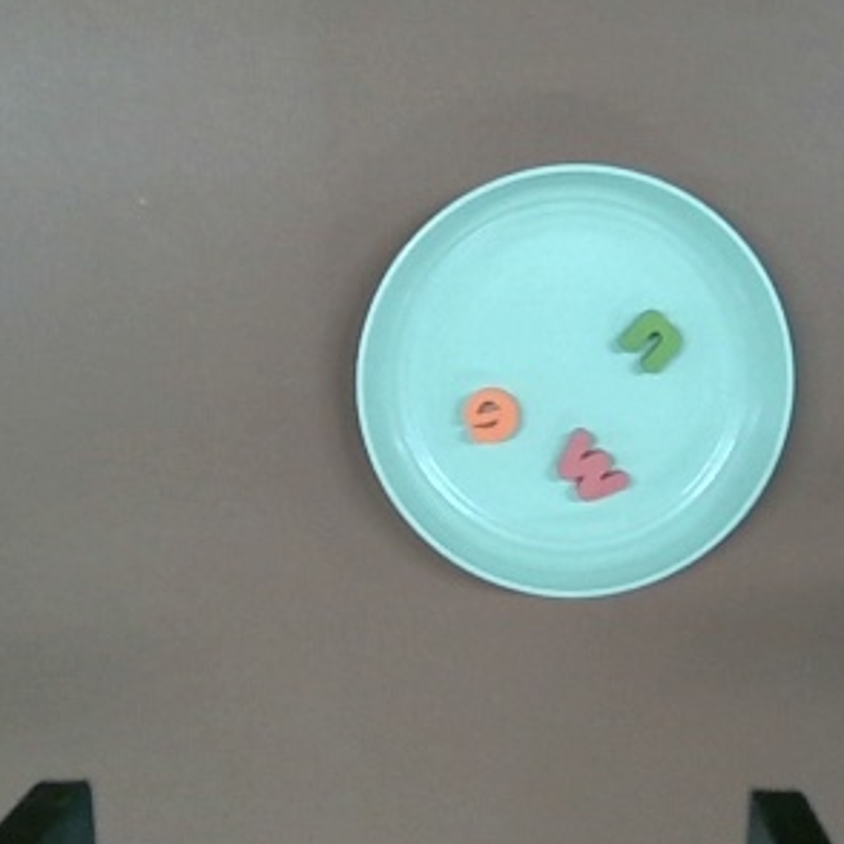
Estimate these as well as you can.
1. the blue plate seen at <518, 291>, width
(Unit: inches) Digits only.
7.8
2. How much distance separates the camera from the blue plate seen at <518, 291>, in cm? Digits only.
51.9
